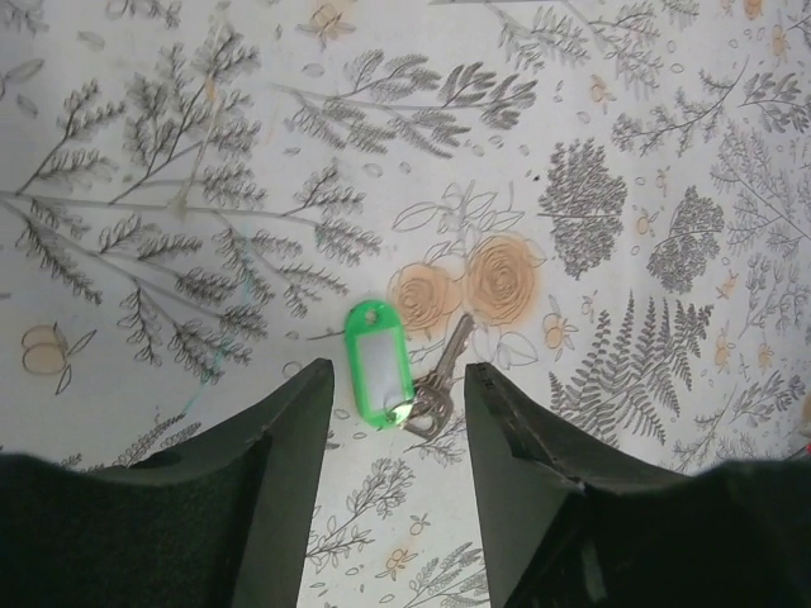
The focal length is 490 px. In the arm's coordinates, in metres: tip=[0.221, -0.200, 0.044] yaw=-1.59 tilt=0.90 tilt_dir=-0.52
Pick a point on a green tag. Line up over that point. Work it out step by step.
Green tag: at (375, 336)
Where the gripper would land: (350, 353)
Gap right in the picture ≈ 0.010 m
Gap up in the picture ≈ 0.005 m
Picture right, in the arm's axes = (cos(yaw), sin(yaw)) = (cos(-1.59), sin(-1.59)) = (-0.019, -1.000)
Picture up, in the arm's axes = (-sin(yaw), cos(yaw)) = (1.000, -0.019)
Move = gap right × picture right + gap up × picture up = 0.010 × (-0.019, -1.000) + 0.005 × (1.000, -0.019) = (0.005, -0.010) m
Goal = tip + move = (0.221, -0.200) + (0.005, -0.010) = (0.226, -0.210) m
Length of the move = √(0.005² + (-0.010)²) = 0.011 m
Lined up before the move (within 0.02 m)? 0.011 < 0.02, so yes
